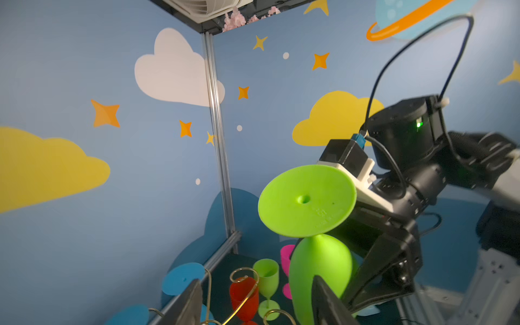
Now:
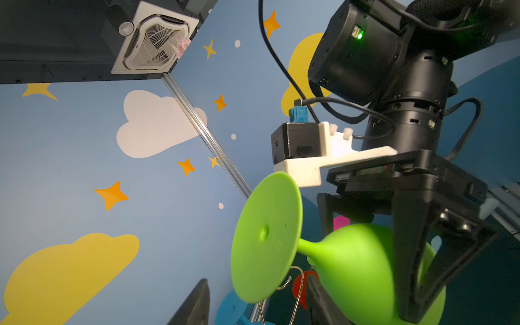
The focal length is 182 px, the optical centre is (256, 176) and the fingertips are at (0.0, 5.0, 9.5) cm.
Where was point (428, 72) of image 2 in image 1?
[432, 179]
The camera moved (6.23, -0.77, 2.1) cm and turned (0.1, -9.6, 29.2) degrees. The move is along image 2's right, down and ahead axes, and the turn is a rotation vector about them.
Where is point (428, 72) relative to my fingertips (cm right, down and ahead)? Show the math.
Match in image 1: (432, 179)
Lens distortion: small
Without the rotation = (432, 179) rotated by (-0.1, 9.6, -29.2) degrees = (475, 68)
Disparity in x = 475 - 428 = 47 px
Pixels from centre = 475 - 256 = 219 px
Depth = (focal length · move right - pixels from centre · move ahead) / disparity = (182 · 6.23 - 219 · 2.1) / 47 = (1133.86 - 459.9) / 47 = 673.96 / 47 = 14.3 cm
Right of the camera ≈ 13.5 cm
Down from the camera ≈ -7.7 cm
Offset = (right, down, depth) - fingertips = (13.5, -7.7, 14.3) - (0.0, 5.0, 9.5) = (13.5, -12.7, 4.8) cm
Is that point where the fingertips would close? no
